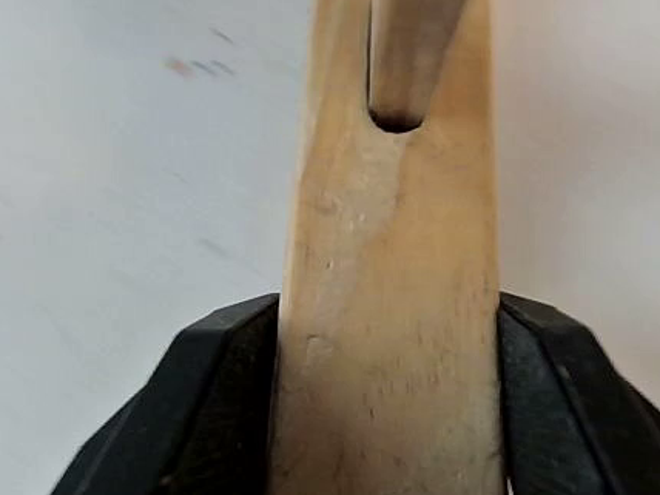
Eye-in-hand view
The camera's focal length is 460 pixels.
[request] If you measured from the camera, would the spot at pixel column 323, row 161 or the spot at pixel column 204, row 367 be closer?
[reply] The spot at pixel column 204, row 367.
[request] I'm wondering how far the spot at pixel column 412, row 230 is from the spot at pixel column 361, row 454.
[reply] 3.9 centimeters.
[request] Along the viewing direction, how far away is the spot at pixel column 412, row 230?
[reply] 8.4 centimeters.
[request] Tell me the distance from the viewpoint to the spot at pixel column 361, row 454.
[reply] 7.3 centimeters.
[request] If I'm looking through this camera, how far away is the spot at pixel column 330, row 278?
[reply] 8.2 centimeters.
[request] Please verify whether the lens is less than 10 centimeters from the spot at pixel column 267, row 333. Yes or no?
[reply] Yes.
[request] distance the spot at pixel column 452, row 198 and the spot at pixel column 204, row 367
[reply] 5.2 centimeters.
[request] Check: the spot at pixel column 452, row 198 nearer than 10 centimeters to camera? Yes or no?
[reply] Yes.
